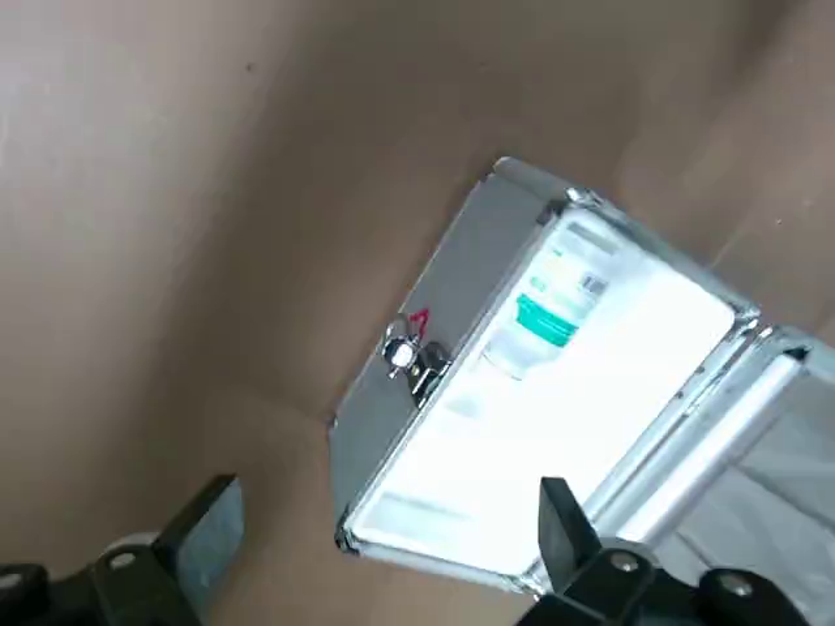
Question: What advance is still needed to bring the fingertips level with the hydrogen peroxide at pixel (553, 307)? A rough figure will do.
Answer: 112 millimeters in the pointing direction.

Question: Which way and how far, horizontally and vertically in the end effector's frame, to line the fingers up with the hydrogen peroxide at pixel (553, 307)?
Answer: The gripper should go 75 millimeters right and 44 millimeters up.

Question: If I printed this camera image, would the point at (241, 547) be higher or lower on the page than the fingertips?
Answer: In the camera image, the point at (241, 547) appears lower than the fingertips.

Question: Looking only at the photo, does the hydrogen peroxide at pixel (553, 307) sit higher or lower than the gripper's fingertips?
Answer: The hydrogen peroxide at pixel (553, 307) is higher in the photo.

